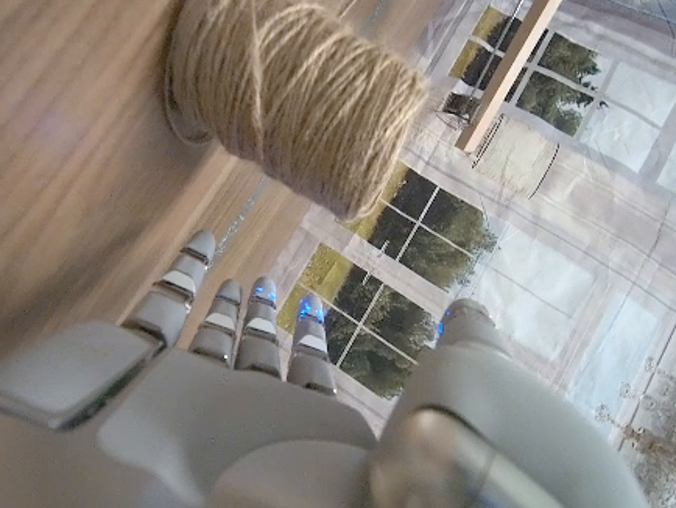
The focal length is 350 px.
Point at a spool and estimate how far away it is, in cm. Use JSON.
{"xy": [293, 94], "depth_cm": 13.5}
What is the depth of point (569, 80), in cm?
61.8
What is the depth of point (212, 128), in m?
0.16
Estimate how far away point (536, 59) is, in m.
0.63
